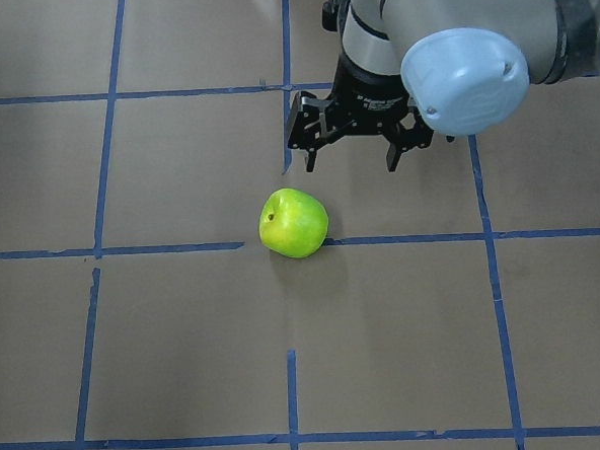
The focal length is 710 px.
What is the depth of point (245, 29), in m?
1.032
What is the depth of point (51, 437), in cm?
80.1
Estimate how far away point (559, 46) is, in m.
0.480
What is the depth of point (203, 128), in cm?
95.8
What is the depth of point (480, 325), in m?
0.828
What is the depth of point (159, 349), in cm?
83.6
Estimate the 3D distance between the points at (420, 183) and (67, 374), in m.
0.494
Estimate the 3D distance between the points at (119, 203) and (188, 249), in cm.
11.6
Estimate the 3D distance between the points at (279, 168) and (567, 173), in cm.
36.8
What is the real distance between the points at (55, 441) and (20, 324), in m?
0.153
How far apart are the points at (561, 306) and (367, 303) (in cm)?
22.7
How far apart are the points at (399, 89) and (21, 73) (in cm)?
62.6
